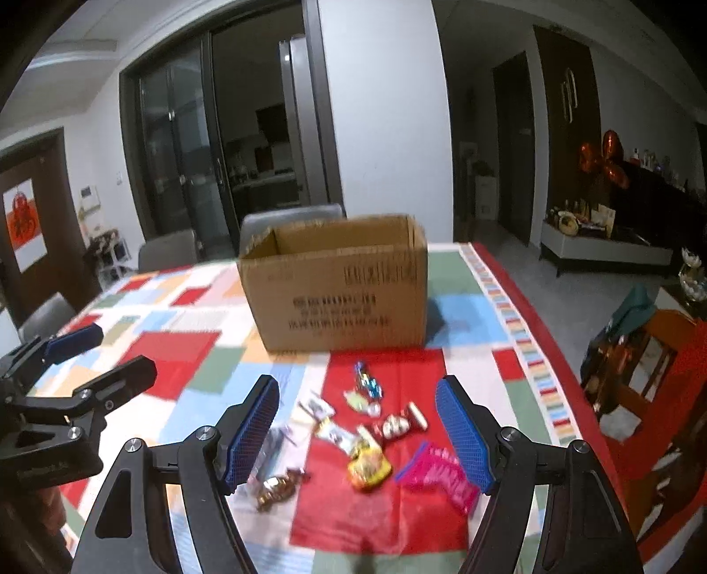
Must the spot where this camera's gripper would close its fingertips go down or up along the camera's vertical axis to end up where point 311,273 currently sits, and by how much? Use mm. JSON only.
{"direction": "up", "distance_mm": 72}

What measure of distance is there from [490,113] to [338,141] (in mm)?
2672

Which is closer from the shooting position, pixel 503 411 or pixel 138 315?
pixel 503 411

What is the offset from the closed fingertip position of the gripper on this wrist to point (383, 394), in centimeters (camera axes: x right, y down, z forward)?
(3.0, 7.2, 18.5)

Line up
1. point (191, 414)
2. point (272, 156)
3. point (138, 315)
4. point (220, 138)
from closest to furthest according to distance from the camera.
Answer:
1. point (191, 414)
2. point (138, 315)
3. point (220, 138)
4. point (272, 156)

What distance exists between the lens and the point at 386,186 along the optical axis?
4.391 ft

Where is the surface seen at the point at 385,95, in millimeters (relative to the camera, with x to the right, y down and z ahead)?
(138, -1041, 1063)

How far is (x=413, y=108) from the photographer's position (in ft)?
3.571

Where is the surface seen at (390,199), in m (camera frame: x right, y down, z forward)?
(0.174, -0.557, 1.375)

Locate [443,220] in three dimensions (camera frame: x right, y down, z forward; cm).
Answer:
(47.3, -46.2, 140.6)

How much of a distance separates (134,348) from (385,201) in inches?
51.35

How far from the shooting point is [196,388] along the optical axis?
0.341 meters

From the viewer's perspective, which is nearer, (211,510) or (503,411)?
(211,510)

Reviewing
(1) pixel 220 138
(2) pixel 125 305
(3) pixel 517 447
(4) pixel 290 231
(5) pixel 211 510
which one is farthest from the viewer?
(1) pixel 220 138

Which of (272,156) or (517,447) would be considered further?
(272,156)

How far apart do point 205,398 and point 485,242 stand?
283.5 centimetres

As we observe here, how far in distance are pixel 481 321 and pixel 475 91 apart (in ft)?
12.052

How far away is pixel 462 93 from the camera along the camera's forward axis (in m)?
2.602

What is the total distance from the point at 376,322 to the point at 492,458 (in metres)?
0.281

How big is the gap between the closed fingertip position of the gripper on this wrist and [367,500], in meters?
0.163

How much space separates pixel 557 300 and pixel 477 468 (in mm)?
2082

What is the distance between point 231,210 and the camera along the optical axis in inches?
61.36

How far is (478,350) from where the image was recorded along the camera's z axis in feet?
1.157

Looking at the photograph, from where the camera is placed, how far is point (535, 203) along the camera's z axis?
212.8 cm

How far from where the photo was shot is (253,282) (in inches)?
12.75

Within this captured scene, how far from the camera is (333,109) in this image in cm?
112.4

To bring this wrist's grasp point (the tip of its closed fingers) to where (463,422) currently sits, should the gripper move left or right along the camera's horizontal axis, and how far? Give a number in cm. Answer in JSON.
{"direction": "right", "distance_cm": 3.7}
